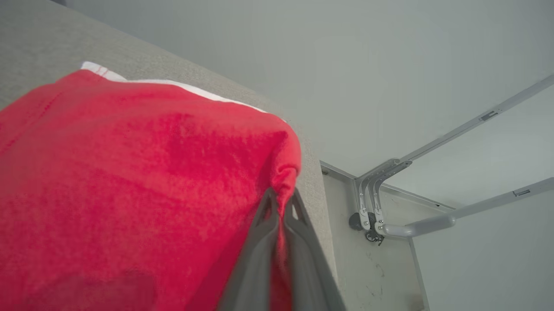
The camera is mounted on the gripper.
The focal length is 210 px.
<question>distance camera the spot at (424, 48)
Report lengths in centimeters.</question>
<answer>It's roughly 45.0 cm from the lens.</answer>
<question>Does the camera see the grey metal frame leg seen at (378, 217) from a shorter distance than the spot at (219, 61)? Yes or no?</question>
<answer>No</answer>
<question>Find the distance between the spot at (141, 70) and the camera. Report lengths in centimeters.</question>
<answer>Maybe 19.7 cm.</answer>
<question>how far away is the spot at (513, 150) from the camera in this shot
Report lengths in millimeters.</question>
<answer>The camera is 667 mm from the spot at (513, 150).</answer>
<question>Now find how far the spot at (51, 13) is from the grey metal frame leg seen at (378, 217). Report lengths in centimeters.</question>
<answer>That's roughly 92.9 cm.</answer>
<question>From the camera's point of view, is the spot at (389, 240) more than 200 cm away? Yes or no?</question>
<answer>No</answer>
